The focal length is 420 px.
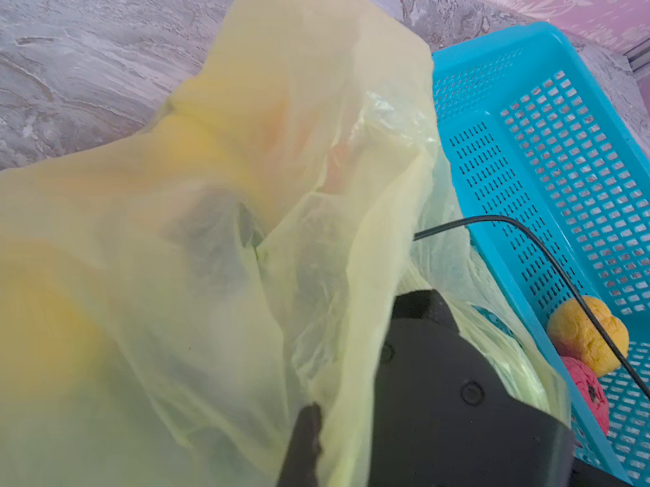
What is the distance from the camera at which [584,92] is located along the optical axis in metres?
0.425

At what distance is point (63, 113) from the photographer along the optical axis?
30.1 centimetres

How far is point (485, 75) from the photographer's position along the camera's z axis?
0.412 m

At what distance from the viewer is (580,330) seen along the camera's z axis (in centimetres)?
39.6

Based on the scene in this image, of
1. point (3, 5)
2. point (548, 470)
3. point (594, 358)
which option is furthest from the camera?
point (594, 358)

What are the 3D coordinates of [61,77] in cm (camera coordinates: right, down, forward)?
(-19.9, -11.7, 30.6)

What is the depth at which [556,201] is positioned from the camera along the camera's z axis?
0.486m

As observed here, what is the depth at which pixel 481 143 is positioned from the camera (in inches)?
18.82

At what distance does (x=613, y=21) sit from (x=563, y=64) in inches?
13.98

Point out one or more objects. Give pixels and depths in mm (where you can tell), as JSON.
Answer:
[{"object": "pink-red fruit", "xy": [591, 397]}, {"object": "orange round fruit", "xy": [587, 337], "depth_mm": 392}]

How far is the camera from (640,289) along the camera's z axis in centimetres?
46.2

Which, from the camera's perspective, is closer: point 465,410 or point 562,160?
point 465,410

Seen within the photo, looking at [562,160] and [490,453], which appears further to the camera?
[562,160]

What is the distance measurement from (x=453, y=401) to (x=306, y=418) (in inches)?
2.11

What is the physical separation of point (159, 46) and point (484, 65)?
0.296 metres

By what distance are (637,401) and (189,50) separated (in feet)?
1.616

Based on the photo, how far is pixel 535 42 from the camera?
416 millimetres

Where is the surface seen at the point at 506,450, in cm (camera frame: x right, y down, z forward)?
(4.7, 5.0, 11.9)
